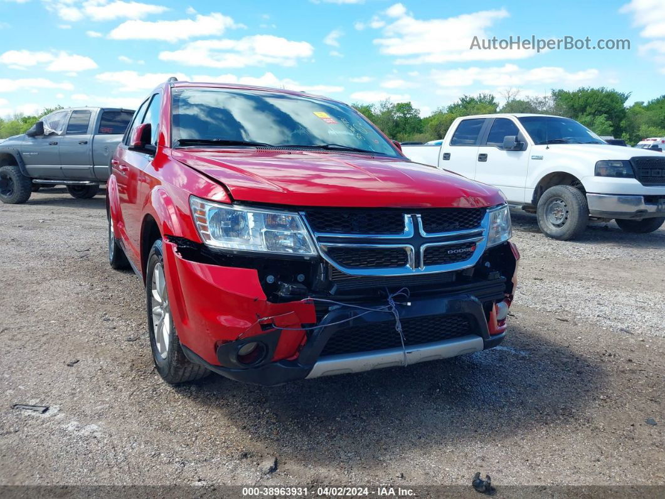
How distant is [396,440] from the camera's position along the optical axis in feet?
8.87

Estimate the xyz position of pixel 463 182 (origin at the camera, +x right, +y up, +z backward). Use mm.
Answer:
(738, 375, -3178)

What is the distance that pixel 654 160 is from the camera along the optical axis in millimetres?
7961

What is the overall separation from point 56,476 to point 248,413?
92 cm

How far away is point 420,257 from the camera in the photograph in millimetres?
2709

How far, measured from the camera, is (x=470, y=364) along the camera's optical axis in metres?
3.64

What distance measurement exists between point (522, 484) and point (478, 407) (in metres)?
0.68

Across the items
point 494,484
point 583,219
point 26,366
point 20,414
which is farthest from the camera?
point 583,219

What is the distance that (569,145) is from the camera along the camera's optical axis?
27.8ft

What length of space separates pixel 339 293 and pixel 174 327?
86 centimetres

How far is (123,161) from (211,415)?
8.15 feet

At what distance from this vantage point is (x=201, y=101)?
153 inches

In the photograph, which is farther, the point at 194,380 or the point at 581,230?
the point at 581,230

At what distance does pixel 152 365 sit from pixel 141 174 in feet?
4.08

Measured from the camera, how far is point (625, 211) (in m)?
7.78

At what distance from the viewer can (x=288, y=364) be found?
2.52 meters

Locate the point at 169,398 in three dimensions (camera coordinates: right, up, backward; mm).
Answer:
(-884, -810, -3059)

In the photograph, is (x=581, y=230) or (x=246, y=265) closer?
(x=246, y=265)

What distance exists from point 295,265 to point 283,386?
95cm

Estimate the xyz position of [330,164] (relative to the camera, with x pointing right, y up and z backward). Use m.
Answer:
(-0.01, 0.47, -3.11)

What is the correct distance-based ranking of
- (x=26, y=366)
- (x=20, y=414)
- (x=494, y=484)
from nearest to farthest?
1. (x=494, y=484)
2. (x=20, y=414)
3. (x=26, y=366)

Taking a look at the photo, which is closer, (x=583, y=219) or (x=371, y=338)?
(x=371, y=338)

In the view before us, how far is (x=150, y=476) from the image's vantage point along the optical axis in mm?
2377
